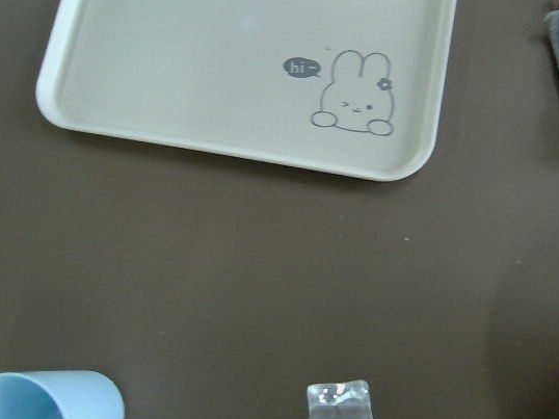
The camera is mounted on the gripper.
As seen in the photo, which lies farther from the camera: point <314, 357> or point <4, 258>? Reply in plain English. point <4, 258>
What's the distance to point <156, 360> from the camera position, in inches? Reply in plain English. Looks like 13.5 inches.
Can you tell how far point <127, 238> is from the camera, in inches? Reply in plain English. 14.4 inches, roughly.
